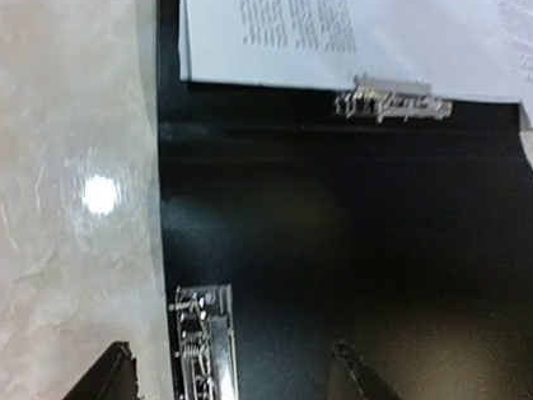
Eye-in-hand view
If the metal clip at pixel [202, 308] were picked up and set down at the black folder, which way would it have moved across the image: left or right? Answer: right
The black folder stays where it is. Does the metal clip need to move up or down in the image to get there? Answer: up
